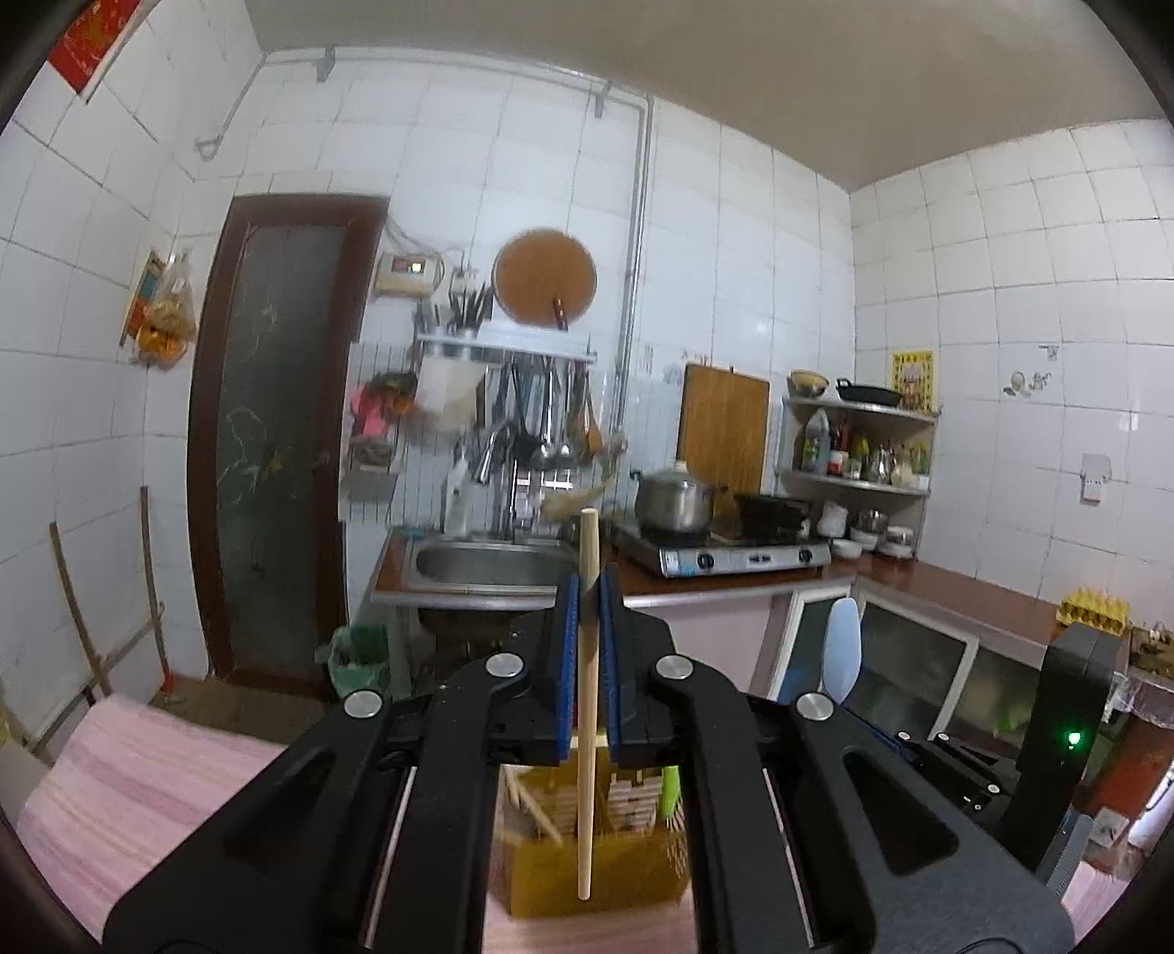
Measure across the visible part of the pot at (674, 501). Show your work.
True size ≈ 23.5 cm
Opposite edges: (636, 497), (714, 497)
Apparent size = 714 - 636 = 78 px
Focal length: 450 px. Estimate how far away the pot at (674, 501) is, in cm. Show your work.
Depth = focal length · true size / apparent size = 450 · 23.5 / 78 = 135.6 cm
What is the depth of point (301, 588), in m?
1.354
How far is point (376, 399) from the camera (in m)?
1.325
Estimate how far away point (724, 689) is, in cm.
6.9
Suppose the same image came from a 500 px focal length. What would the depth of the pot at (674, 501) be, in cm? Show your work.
Depth = focal length · true size / apparent size = 500 · 23.5 / 78 = 150.6 cm
